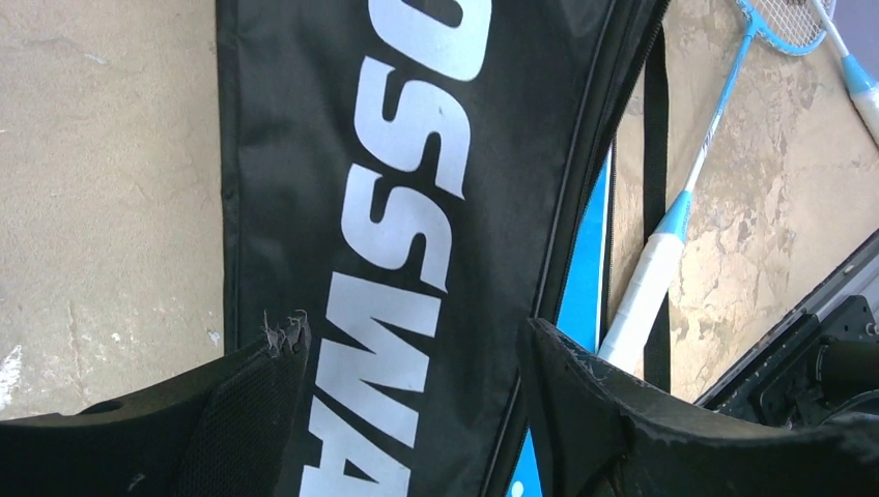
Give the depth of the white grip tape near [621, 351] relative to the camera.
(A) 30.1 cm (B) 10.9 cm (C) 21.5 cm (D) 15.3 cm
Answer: (A) 30.1 cm
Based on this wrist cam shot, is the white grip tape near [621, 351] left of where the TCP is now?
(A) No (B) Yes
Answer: (A) No
